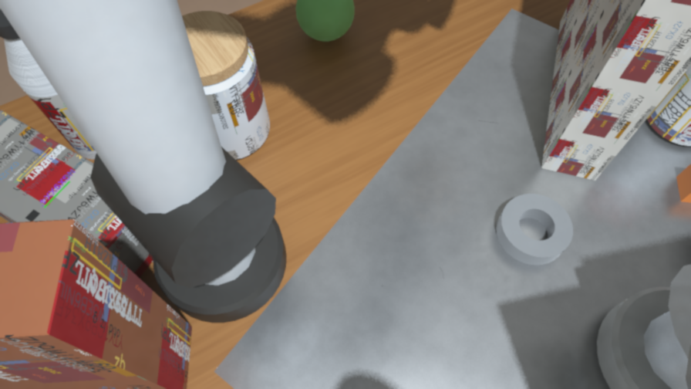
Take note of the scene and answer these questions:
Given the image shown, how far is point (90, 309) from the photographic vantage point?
0.266 meters

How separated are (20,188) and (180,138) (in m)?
0.249

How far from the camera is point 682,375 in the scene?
0.363m

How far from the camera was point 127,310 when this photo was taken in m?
0.312

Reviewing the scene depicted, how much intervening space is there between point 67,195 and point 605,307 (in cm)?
46.9

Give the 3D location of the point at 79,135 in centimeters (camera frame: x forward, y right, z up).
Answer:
(49.1, -25.6, 5.7)

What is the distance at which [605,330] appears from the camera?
419 millimetres

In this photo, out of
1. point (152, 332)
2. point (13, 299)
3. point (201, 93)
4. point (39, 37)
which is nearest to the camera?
point (39, 37)

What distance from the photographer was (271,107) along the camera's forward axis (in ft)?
1.830

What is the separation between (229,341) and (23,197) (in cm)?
20.9

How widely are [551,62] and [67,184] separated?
0.515m

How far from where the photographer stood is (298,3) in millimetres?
564

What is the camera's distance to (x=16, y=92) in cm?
166.4

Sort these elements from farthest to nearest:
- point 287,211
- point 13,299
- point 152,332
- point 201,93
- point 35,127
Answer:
point 35,127 → point 287,211 → point 152,332 → point 201,93 → point 13,299

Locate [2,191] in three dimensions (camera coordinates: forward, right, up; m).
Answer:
(0.426, -0.286, 0.003)

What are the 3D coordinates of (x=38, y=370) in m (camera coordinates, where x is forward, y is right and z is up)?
(0.291, -0.175, -0.100)

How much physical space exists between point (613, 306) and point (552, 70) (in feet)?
0.889

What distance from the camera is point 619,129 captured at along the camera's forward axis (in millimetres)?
438

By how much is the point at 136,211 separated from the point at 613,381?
1.245 feet

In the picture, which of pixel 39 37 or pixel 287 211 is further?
pixel 287 211

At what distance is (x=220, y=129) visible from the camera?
47.2 centimetres
